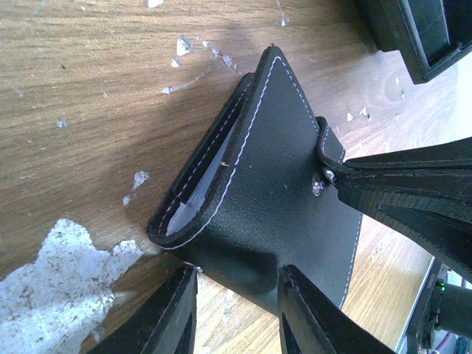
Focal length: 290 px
- What is the forward (approach-axis) distance from the jaw tips to the black open-topped plastic bin located at column 430, row 31? Use a full sentence.
- The along-axis distance from the fingertips to the black open-topped plastic bin located at column 430, row 31 works out to 11.4 cm.
- Aligning with the black open-topped plastic bin located at column 430, row 31. Lateral correction? Vertical correction? Use a full sentence.
- You point straight at the black open-topped plastic bin located at column 430, row 31 after moving 11.1 cm to the right and 7.8 cm up.
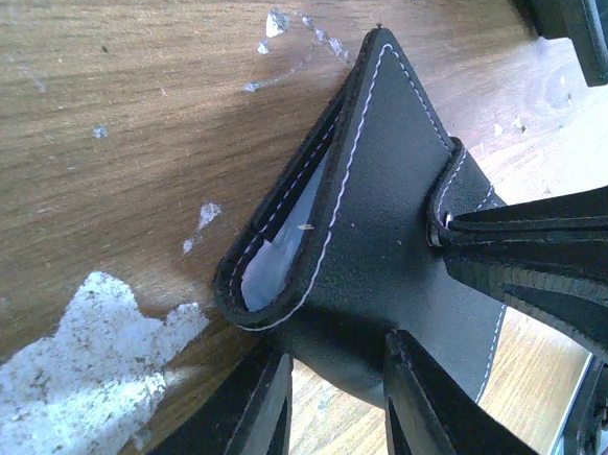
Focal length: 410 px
- What is the forward (approach-axis) distance from the jaw tips to the black open-topped plastic bin located at column 604, row 1? Use a full sentence.
- The along-axis distance from the fingertips to the black open-topped plastic bin located at column 604, row 1 works out to 10.6 cm.
- Aligning with the black open-topped plastic bin located at column 604, row 1. Lateral correction? Vertical correction? Use a full sentence.
- You point straight at the black open-topped plastic bin located at column 604, row 1 after moving 10.5 cm to the right and 7.7 cm up.
